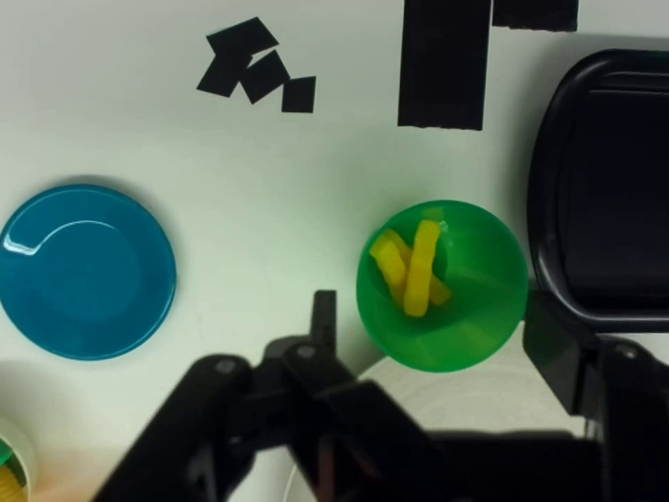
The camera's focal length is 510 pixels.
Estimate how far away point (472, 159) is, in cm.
29.9
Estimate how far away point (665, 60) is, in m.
0.274
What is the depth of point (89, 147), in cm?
28.5
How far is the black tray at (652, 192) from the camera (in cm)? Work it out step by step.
Actual size ~ 15.2 cm
Opposite edges: (652, 51), (652, 330)
Size in pixels = 330 - 51 = 279 px
Distance = focal length * actual size / size in pixels = 510 * 15.2 / 279 = 27.8 cm
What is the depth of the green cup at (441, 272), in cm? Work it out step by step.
Actual size ~ 7.8 cm
Opposite edges: (441, 201), (441, 371)
Size in pixels = 371 - 201 = 170 px
Distance = focal length * actual size / size in pixels = 510 * 7.8 / 170 = 23.4 cm
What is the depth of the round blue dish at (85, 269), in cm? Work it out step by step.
Actual size ~ 9.8 cm
Opposite edges: (85, 185), (85, 360)
Size in pixels = 360 - 185 = 175 px
Distance = focal length * actual size / size in pixels = 510 * 9.8 / 175 = 28.6 cm
